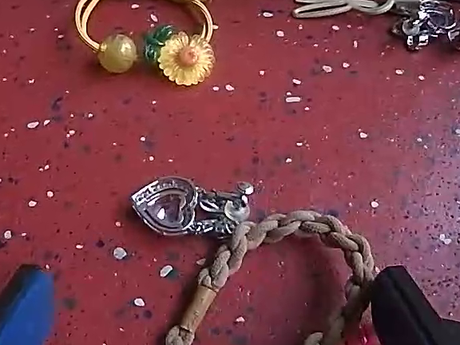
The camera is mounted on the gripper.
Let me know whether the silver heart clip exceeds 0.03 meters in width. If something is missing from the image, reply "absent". No.
